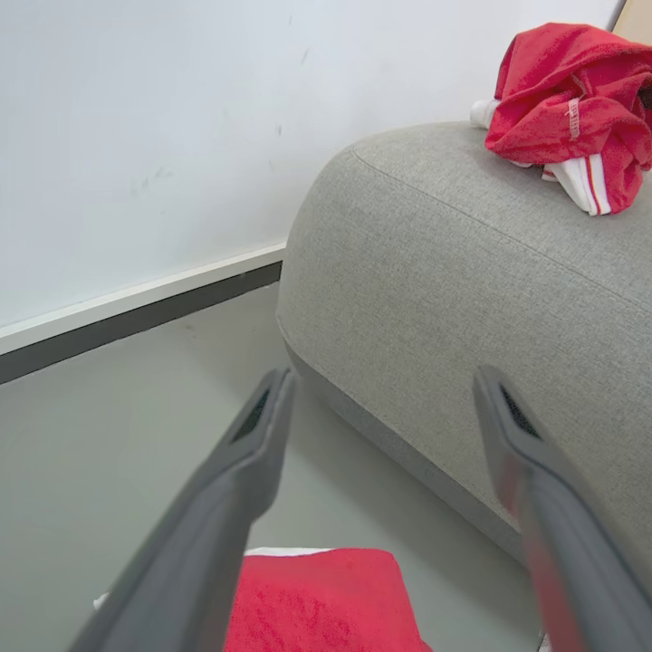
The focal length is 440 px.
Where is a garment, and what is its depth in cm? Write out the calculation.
Pixel: (568, 120)
Edges: (543, 168), (624, 40)
Apparent size = √((624 − 543)² + (168 − 40)²) = 151 px
Real size ≈ 10.8 cm
Distance = focal length × real size / apparent size = 440 × 10.8 / 151 = 31.5 cm
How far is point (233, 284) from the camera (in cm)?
70.5
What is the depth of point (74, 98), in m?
0.402
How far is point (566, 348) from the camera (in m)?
0.318
